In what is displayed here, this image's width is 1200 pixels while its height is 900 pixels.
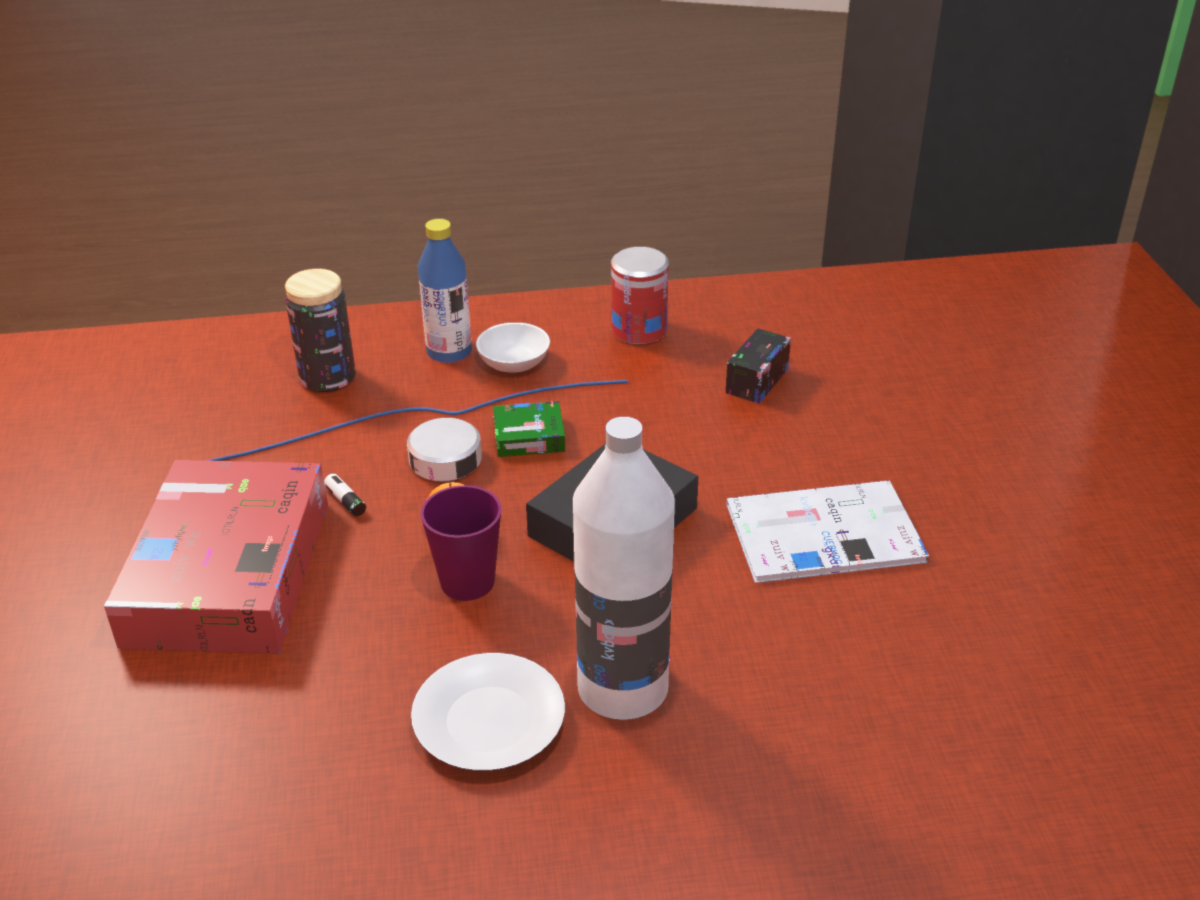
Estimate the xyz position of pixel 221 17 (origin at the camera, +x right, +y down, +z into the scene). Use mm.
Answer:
(-1298, -1483, 4627)

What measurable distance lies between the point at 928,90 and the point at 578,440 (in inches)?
48.68

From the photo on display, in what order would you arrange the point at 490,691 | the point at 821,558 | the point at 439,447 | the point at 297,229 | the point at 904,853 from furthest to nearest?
the point at 297,229
the point at 439,447
the point at 821,558
the point at 490,691
the point at 904,853

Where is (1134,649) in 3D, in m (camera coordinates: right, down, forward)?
(0.531, 0.198, 1.340)

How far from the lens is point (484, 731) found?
1258 millimetres

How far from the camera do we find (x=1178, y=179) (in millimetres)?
1863

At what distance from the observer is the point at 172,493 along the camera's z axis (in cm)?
145.0

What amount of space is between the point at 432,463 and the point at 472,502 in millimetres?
152

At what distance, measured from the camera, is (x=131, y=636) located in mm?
1339

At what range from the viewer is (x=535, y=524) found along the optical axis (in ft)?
4.785

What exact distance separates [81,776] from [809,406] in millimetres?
923

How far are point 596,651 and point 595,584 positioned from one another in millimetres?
83

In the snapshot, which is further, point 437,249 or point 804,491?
point 437,249

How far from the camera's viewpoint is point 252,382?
5.640ft

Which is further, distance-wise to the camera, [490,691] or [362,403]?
[362,403]

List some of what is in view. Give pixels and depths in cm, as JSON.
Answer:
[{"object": "can", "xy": [639, 295], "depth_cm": 173.0}, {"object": "box", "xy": [529, 429], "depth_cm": 159.4}]

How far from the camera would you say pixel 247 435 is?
163.0 centimetres

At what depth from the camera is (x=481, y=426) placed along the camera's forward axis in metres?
1.641
